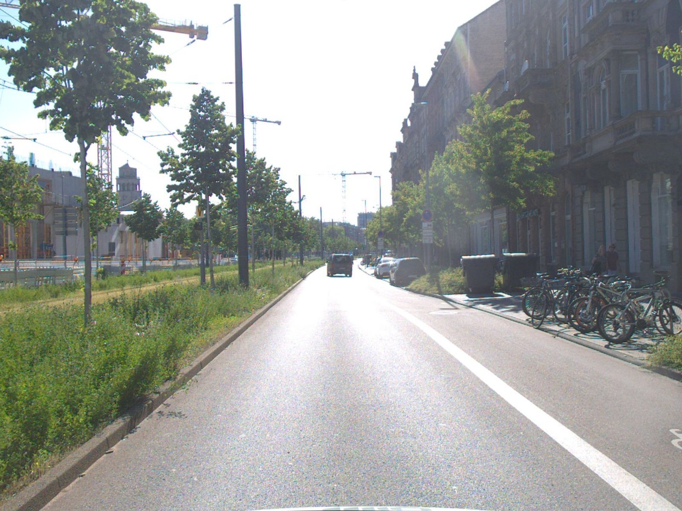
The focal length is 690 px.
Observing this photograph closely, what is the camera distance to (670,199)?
2339 centimetres

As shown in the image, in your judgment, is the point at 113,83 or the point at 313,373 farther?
the point at 313,373

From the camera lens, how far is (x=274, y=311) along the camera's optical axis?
63.7ft

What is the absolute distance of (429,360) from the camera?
10.4 metres

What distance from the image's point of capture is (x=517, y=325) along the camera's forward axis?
15.2 m

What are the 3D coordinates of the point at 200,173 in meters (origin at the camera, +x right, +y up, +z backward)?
(-3.78, 2.10, -18.56)

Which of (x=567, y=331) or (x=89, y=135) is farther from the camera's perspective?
(x=567, y=331)

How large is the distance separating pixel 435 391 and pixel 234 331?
621 centimetres

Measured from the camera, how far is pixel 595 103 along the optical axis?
26.2 metres

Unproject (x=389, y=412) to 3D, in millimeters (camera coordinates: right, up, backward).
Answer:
(480, -1487, -6845)

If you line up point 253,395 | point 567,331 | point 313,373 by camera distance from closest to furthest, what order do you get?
point 253,395 → point 313,373 → point 567,331

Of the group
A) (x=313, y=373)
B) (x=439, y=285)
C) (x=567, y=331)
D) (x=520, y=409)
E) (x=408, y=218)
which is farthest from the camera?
(x=408, y=218)

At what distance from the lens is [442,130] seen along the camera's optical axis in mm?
65952

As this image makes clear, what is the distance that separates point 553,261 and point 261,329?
24704mm

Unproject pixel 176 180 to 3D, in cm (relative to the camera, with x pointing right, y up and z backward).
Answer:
(-446, 194, -1870)

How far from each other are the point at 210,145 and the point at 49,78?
9573 mm

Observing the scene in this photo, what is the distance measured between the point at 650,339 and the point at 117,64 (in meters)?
9.63

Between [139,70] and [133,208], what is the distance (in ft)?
134

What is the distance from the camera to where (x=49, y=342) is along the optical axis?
24.2ft

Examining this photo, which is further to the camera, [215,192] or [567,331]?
[215,192]

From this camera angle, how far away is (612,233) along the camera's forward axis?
2819 centimetres

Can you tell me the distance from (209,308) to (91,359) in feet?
23.3

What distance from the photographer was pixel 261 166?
1125 inches
